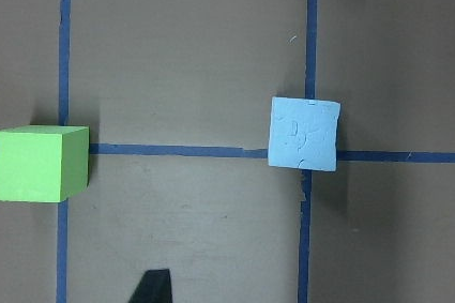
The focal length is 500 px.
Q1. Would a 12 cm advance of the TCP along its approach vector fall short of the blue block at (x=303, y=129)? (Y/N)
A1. Y

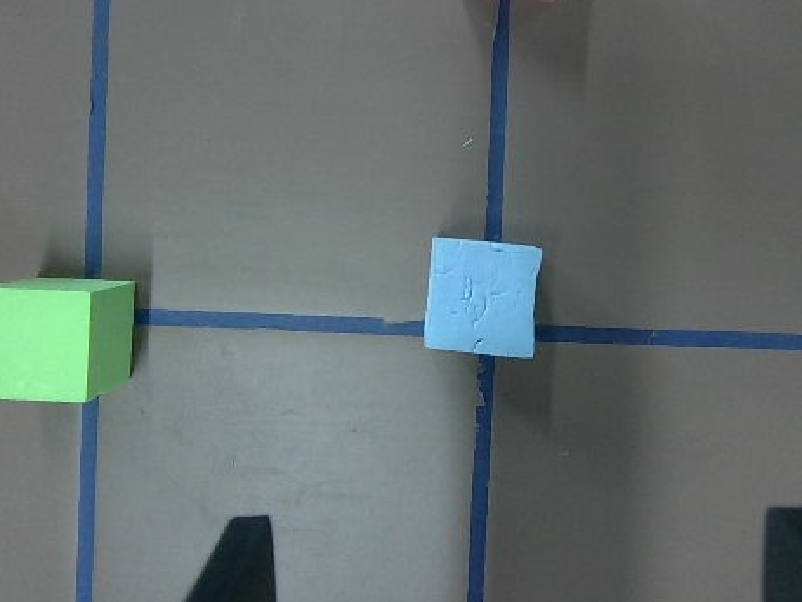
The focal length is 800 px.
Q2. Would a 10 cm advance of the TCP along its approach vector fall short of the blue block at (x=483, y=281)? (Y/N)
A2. Y

